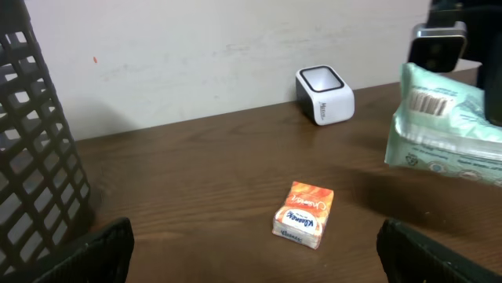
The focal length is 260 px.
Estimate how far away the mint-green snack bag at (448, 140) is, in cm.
19.3
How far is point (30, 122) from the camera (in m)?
0.251
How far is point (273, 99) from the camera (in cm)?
64.3
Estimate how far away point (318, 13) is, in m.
0.565
